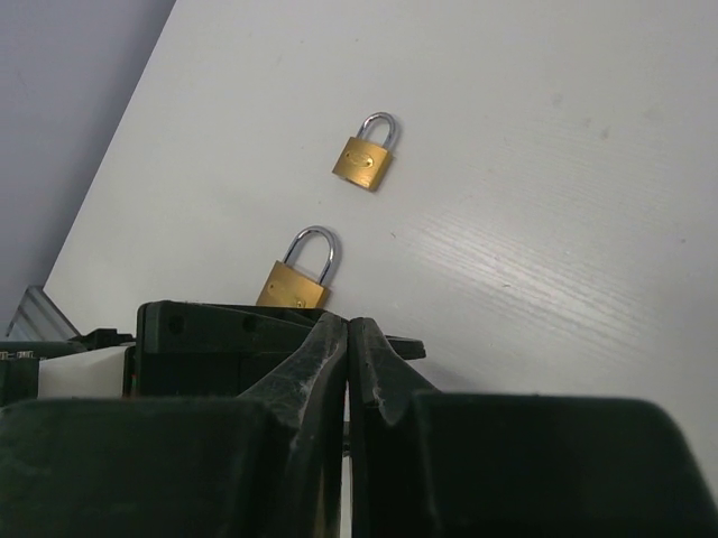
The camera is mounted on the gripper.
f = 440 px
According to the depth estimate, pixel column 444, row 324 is 35 centimetres from the camera.
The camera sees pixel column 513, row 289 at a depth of 33 centimetres.
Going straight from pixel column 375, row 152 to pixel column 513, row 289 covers 17 centimetres.
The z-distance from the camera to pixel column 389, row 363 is 10 centimetres.
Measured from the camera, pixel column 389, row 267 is 39 centimetres away.
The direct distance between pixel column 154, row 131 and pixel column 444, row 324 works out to 49 centimetres.
